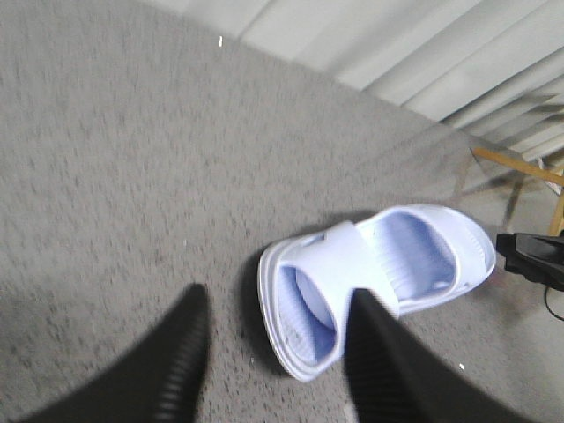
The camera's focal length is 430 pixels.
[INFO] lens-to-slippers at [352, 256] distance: 36cm
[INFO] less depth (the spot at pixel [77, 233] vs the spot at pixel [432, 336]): The spot at pixel [77, 233]
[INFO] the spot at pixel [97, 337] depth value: 25cm
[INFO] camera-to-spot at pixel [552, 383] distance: 73cm
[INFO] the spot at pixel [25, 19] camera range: 30cm
